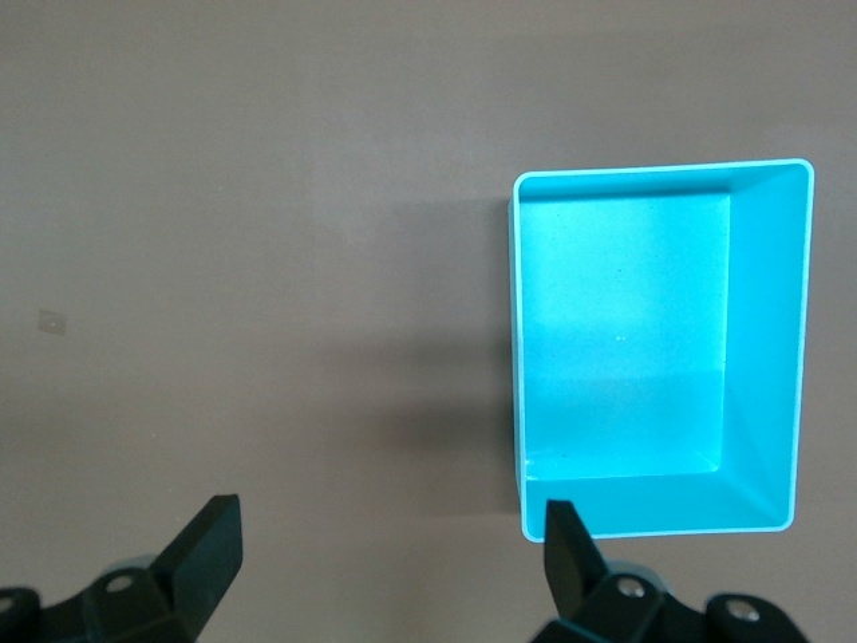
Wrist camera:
- Q: lateral offset of the blue box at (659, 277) from the end effector's fingertips.
- It comes to 0.244 meters right.
- If we only count the gripper's forward direction, how far is the blue box from the fingertips?
- That'd be 0.364 meters.
- How big a vertical shift, in the tool frame, aims the gripper at the blue box?
- About 0.064 meters up.
